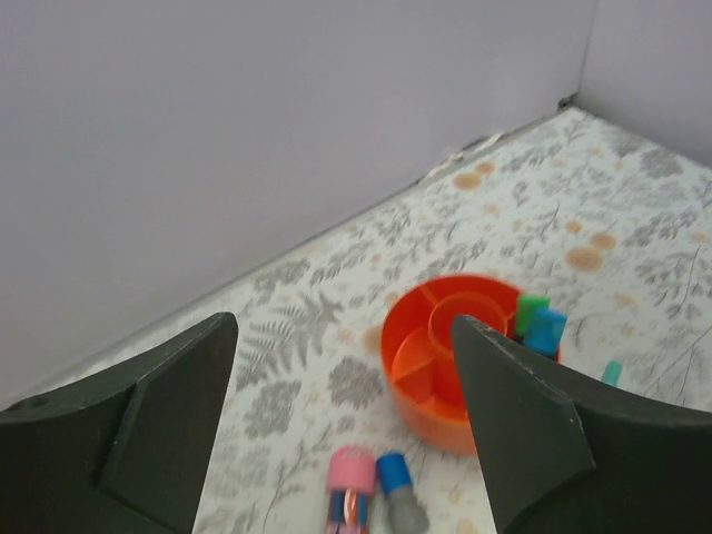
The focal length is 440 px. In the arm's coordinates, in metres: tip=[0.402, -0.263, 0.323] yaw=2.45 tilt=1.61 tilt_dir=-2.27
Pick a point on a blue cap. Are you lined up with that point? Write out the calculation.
Blue cap: pixel (394, 475)
Spot straight below the gripper: (397, 520)
Gap right in the image ≈ 0.000 m
Gap up in the image ≈ 0.035 m
Image right, in the arm's axes = (cos(yaw), sin(yaw)) = (cos(2.45), sin(2.45)) = (-0.770, 0.638)
Image up, in the arm's axes = (-sin(yaw), cos(yaw)) = (-0.638, -0.770)
Move = gap right × image right + gap up × image up = 0.000 × (-0.770, 0.638) + 0.035 × (-0.638, -0.770) = (-0.022, -0.027) m
Goal = tip + move = (0.402, -0.263) + (-0.022, -0.027) = (0.380, -0.290) m
Length of the move = √((-0.022)² + (-0.027)²) = 0.035 m
Lined up (within 0.02 m)? 0.035 ≥ 0.02, so no
